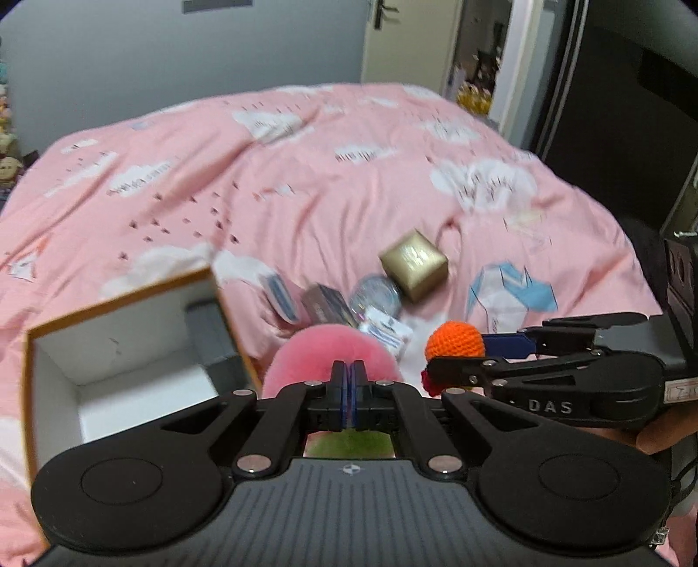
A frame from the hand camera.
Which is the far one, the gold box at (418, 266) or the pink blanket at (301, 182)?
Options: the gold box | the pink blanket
the pink blanket
